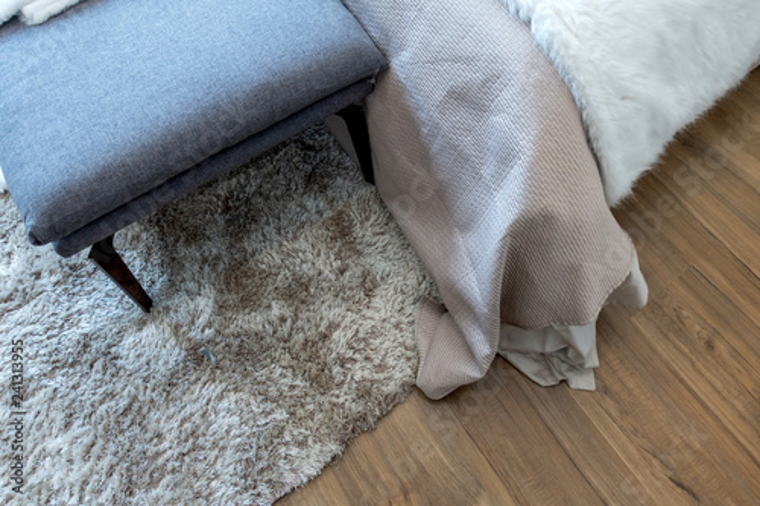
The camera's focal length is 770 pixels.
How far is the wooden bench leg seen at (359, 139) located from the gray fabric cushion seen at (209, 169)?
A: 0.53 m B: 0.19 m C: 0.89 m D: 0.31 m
D
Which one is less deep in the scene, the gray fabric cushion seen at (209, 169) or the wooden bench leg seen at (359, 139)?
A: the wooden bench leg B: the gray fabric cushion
B
